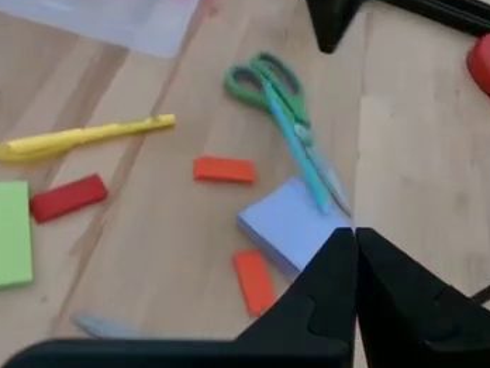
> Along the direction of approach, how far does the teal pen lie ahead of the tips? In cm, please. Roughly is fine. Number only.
28
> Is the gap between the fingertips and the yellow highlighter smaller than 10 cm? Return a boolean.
False
